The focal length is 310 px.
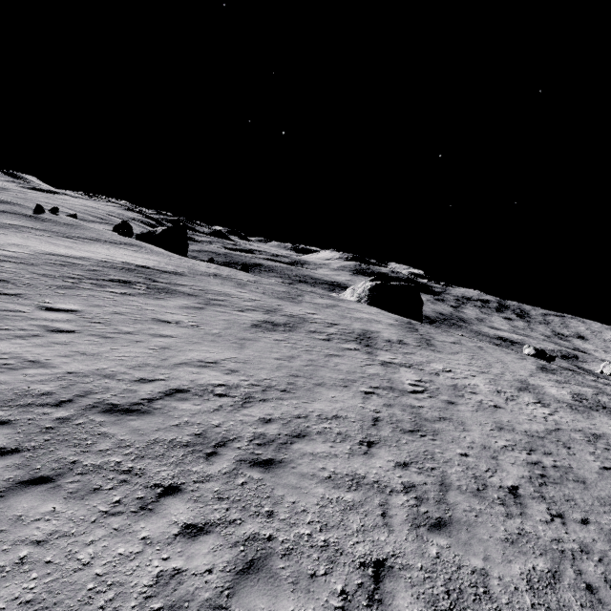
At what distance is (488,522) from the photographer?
7.24m

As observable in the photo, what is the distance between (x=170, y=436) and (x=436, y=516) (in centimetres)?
655

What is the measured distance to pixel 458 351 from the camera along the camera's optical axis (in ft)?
92.7

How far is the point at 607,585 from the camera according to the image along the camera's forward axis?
6.26 metres

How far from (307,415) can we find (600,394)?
27.0 meters

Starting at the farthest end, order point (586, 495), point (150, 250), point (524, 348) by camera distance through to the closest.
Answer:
1. point (150, 250)
2. point (524, 348)
3. point (586, 495)

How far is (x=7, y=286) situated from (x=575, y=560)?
78.9 feet

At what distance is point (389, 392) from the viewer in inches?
561

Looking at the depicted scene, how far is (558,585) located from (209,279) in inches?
1341

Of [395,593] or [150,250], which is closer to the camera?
[395,593]

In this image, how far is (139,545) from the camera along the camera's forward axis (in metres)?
4.79

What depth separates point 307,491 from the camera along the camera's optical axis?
269 inches

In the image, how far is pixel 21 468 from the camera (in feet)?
18.5

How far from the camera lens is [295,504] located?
6.36m

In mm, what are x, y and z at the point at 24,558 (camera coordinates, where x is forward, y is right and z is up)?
(4250, -3911, -3513)

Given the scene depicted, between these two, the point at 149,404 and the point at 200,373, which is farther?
the point at 200,373

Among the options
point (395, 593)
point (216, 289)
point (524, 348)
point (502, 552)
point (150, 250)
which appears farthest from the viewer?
point (150, 250)

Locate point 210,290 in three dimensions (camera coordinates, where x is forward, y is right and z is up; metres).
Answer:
(28.55, -8.88, 1.38)

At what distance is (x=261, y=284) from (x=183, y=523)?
117ft

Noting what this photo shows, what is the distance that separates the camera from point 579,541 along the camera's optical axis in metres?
7.36

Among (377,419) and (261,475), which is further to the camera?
(377,419)

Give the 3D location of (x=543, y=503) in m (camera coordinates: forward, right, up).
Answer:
(8.54, 6.66, -5.54)

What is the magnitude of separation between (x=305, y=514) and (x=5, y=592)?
14.7ft
